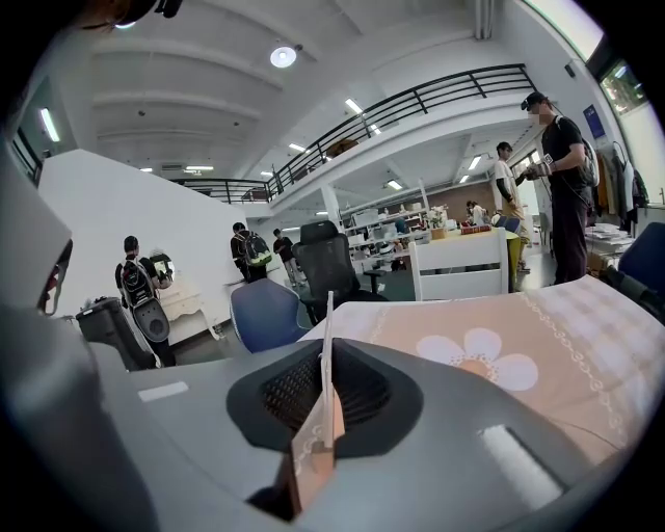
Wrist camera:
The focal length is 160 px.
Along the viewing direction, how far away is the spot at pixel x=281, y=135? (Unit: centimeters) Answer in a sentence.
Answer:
Seen from the camera, the spot at pixel x=281, y=135 lies at a depth of 426.7 centimeters.
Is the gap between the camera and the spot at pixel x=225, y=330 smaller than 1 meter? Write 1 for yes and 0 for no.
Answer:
0
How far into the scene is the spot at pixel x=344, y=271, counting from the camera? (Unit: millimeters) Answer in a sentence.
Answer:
In camera coordinates, the spot at pixel x=344, y=271 has a depth of 1383 millimeters.
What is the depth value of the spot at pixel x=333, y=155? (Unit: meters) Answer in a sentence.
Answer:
Relative to the camera, the spot at pixel x=333, y=155 sits at a depth of 3.732 meters.
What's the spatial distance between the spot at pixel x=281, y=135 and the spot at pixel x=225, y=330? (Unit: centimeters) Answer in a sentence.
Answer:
The spot at pixel x=281, y=135 and the spot at pixel x=225, y=330 sit about 577.9 centimeters from each other.
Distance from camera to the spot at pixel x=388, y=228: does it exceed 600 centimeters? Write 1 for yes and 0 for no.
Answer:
0
